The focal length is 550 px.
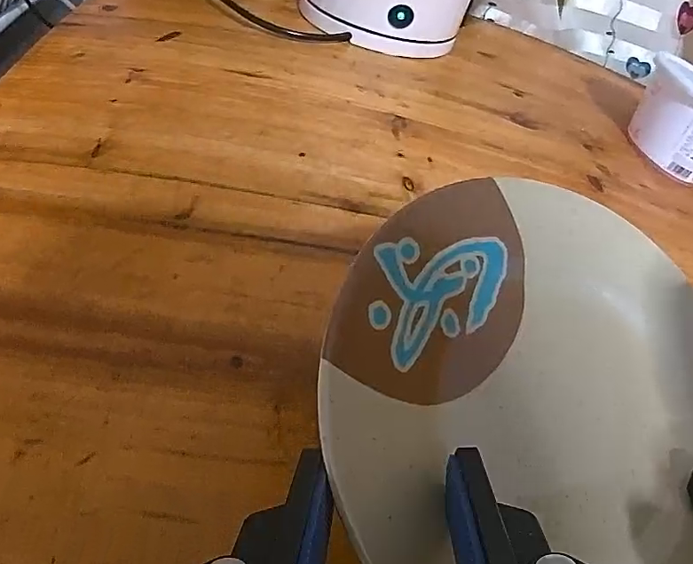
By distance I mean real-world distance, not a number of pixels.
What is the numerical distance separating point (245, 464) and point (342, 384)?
0.08 meters

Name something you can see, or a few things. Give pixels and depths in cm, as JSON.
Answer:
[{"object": "white lidded tub", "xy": [690, 131], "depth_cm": 39.4}]

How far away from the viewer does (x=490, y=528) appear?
0.280 ft

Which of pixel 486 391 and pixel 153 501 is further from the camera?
pixel 153 501

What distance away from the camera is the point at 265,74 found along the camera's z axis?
35.5 cm

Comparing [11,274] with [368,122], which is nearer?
[11,274]

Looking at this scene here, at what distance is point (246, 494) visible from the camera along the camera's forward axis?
0.18m

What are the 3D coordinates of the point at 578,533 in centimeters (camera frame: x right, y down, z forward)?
(6.3, 6.9, 12.9)

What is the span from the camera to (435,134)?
13.99 inches

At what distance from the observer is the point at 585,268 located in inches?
6.65

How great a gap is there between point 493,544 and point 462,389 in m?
0.06

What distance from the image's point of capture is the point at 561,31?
0.58 m

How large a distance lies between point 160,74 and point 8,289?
0.19m

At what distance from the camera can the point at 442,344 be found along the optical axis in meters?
0.14

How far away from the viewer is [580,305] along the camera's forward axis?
166 mm

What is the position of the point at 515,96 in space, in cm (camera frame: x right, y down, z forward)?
(14.3, -16.2, 43.6)

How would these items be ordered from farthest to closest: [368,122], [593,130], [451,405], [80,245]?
1. [593,130]
2. [368,122]
3. [80,245]
4. [451,405]

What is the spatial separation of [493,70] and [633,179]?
0.525 ft
